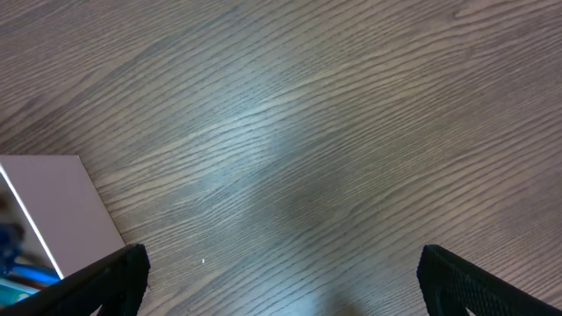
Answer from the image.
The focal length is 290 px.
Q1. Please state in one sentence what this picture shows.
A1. The picture shows a mostly bare wood-grain surface, with part of an open, light-sided box holding dark and blue items at the left edge and two black gripper fingers at the bottom.

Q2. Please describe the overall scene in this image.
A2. The scene is a close view, from above, of a brown surface with wavy wood grain, most of which is empty. At the left edge, part of a box with a pale side is visible, with dark and blue items inside it. Two black gripper fingers extend into view from the lower left and lower right.

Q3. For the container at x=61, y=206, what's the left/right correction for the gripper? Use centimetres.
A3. 21.1 centimeters left

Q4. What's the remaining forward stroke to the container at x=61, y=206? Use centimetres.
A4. 15.4 centimeters

